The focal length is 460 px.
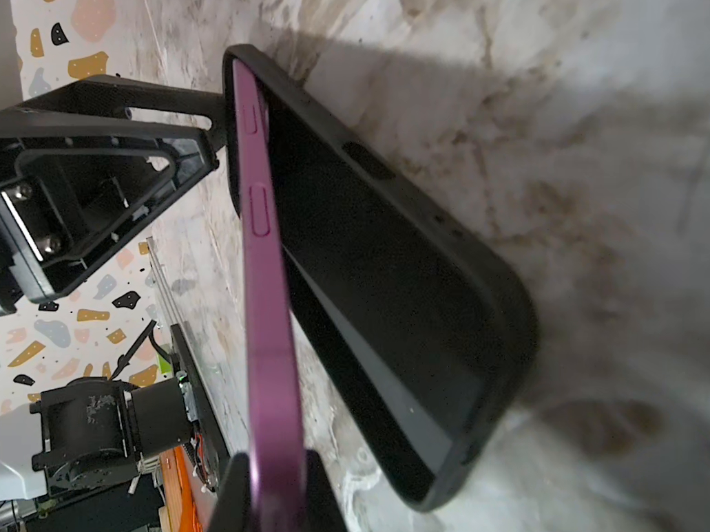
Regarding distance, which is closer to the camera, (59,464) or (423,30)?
(423,30)

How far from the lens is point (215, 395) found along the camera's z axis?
1.353 ft

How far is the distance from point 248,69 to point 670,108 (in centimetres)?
12.2

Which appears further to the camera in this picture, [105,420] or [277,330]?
[105,420]

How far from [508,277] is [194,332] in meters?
0.412

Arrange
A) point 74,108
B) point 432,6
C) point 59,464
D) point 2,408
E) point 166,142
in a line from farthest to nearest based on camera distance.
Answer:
point 2,408 > point 59,464 > point 74,108 > point 166,142 > point 432,6

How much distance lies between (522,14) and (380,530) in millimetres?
156

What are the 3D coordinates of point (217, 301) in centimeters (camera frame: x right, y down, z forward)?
(-10.1, 2.4, 33.0)

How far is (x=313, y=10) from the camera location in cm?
13.2

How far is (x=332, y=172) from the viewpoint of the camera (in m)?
0.122

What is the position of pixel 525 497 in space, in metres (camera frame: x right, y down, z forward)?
(0.033, 0.043, 0.108)

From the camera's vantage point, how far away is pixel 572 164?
80 mm

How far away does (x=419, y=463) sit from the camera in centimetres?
12.3

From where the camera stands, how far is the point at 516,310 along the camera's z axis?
91 mm

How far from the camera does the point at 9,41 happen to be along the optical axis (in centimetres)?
16.8

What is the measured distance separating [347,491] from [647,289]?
0.477ft

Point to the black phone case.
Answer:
(397, 302)

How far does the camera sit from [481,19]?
87 mm
